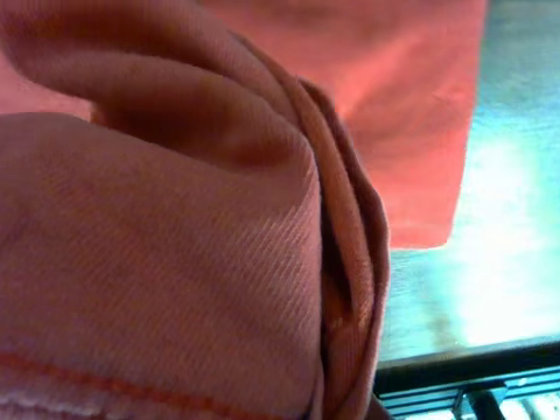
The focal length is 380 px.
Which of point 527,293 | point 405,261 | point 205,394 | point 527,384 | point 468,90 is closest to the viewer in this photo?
point 205,394

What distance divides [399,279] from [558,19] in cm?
19.4

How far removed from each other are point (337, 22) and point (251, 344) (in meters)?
0.161

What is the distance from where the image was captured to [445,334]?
34.1cm

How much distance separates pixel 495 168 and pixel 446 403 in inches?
10.97

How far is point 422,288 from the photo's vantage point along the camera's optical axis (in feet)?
0.991

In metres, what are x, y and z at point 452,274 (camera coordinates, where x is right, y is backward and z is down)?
(0.137, -0.295, 0.052)

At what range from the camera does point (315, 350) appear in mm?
79

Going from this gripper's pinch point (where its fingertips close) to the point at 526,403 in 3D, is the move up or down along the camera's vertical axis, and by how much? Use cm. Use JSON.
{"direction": "down", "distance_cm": 17.9}

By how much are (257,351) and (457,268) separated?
0.263 meters

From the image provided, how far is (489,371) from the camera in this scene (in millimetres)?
375

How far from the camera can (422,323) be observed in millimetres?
329

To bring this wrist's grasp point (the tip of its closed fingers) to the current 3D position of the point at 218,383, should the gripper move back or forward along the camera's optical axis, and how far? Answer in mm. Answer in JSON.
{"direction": "back", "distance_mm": 28}

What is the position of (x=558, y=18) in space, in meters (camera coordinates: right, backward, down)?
(0.143, -0.186, -0.099)

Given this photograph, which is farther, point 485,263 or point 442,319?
point 442,319

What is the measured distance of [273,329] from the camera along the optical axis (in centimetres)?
7.5

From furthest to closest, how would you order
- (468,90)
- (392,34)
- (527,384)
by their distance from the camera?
(527,384) > (468,90) > (392,34)

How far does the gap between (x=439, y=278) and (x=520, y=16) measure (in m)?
0.189

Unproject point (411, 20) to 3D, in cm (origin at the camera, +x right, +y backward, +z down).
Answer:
(6.4, -18.2, -9.3)

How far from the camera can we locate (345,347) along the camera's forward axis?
85mm

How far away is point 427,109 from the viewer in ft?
0.676

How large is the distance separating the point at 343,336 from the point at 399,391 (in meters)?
0.342

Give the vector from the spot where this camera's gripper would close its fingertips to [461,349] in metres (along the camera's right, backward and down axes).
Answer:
(0.173, -0.263, 0.102)

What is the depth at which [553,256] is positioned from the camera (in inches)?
11.36

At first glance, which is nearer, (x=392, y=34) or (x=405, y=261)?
(x=392, y=34)

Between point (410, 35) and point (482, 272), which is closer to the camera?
point (410, 35)

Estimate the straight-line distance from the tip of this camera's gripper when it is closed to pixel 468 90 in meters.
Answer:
0.181
